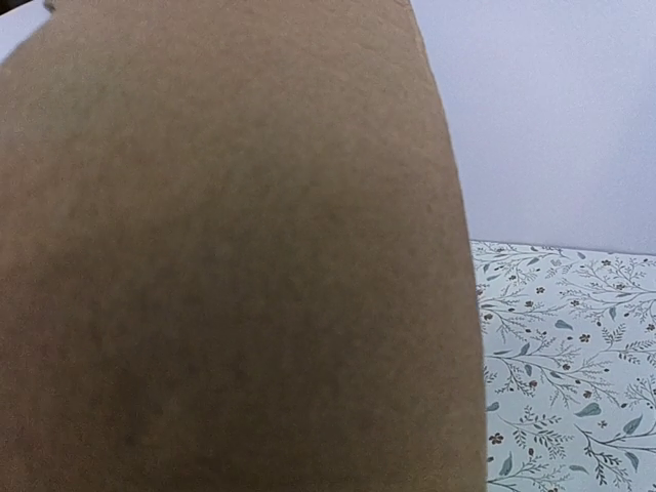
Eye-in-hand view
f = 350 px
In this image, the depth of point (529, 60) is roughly 467 millimetres.
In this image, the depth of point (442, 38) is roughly 563 millimetres.
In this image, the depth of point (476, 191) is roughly 701 millimetres.
